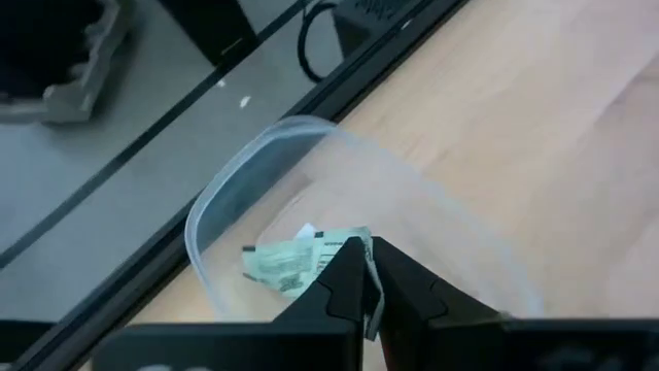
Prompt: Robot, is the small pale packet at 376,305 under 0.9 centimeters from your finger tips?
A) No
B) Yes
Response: A)

